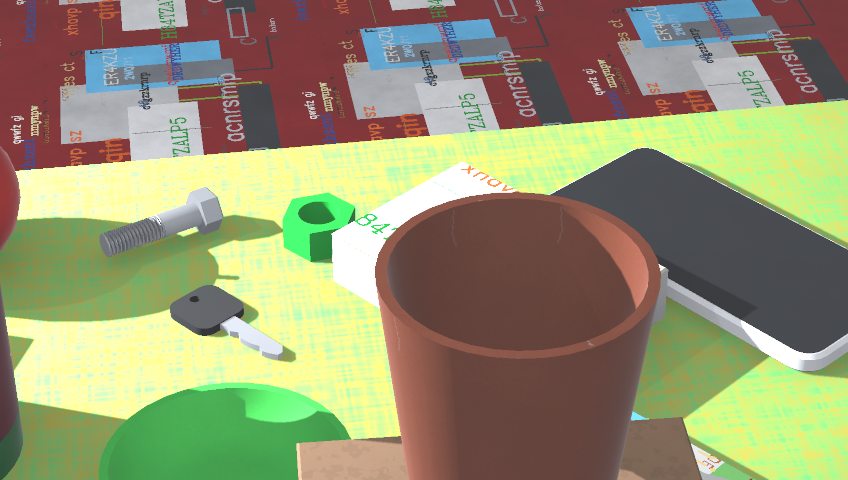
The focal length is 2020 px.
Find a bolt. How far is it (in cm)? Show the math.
Location: (167, 223)
Opposite edges: (101, 245), (219, 205)
Apparent size = √((219 − 101)² + (245 − 205)²) = 125 px
True size ≈ 4.9 cm
Depth = focal length × true size ÷ apparent size = 2020 × 4.9 ÷ 125 = 79.2 cm
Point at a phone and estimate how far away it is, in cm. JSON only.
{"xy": [730, 256], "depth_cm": 77.4}
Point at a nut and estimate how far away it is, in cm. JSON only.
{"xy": [315, 224], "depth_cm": 78.4}
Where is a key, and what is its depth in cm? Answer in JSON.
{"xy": [219, 315], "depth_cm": 75.3}
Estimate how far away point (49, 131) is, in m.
2.604
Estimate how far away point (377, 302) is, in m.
0.760
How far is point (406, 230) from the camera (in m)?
0.510
